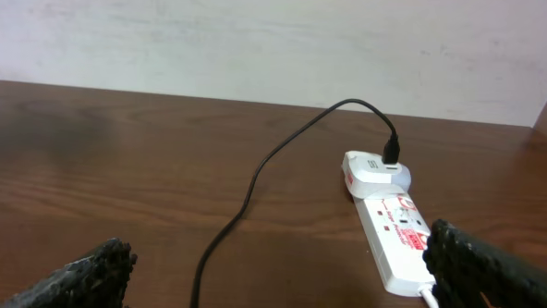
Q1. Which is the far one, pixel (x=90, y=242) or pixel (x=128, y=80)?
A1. pixel (x=128, y=80)

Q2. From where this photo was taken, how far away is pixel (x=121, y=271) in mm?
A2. 92

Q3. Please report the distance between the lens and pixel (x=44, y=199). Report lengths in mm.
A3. 332

